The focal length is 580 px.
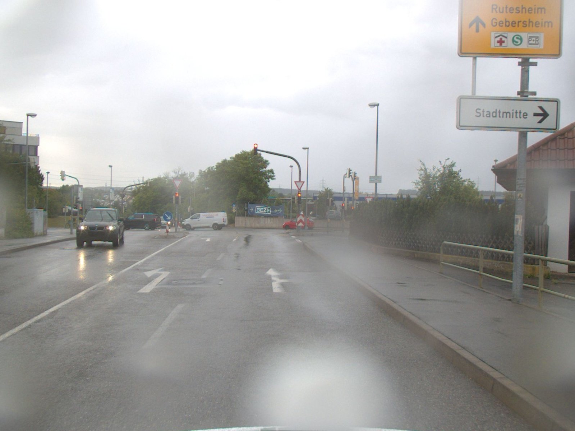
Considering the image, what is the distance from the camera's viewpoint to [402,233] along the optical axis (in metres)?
19.1

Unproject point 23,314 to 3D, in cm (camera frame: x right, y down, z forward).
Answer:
(-391, 139, 853)

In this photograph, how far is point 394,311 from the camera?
8843mm

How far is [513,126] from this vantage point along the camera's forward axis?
9.04 meters

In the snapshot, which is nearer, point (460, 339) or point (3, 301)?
point (460, 339)

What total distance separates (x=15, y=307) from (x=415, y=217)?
1272 centimetres

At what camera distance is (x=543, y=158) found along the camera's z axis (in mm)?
15883

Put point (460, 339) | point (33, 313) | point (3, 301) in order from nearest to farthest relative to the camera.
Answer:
point (460, 339), point (33, 313), point (3, 301)

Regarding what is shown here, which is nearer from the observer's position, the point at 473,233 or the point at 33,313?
the point at 33,313

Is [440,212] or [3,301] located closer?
[3,301]

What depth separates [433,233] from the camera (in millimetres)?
17333

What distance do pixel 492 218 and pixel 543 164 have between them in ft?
6.88

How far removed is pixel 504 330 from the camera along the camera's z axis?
7004 mm

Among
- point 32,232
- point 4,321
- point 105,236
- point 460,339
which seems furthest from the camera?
point 32,232

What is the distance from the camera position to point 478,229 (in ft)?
52.2

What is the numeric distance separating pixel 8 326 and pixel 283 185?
1362 inches

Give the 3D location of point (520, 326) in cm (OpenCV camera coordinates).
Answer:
(289, 131, 728)

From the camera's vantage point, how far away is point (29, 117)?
40.3 metres

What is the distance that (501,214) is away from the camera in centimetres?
1492

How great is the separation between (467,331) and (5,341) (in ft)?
18.0

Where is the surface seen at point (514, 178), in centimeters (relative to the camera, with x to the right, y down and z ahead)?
(605, -93, 1561)

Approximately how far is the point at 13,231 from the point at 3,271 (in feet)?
58.5

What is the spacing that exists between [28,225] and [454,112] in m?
29.8
